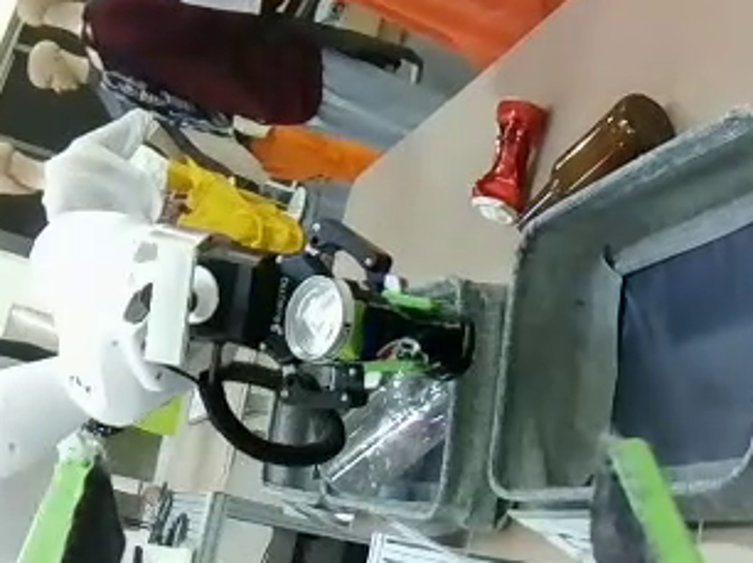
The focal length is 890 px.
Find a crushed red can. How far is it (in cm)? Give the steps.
Pixel: (517, 121)
Opposite edges: (492, 220), (527, 102)
Span in pixels = √((527 - 492)² + (220 - 102)²) = 123 px
True span ≈ 12.9 cm
Distance = focal length × true span / span in pixels = 890 × 12.9 / 123 = 93.3 cm
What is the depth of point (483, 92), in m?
1.124
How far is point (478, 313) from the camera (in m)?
0.779
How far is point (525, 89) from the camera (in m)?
1.008
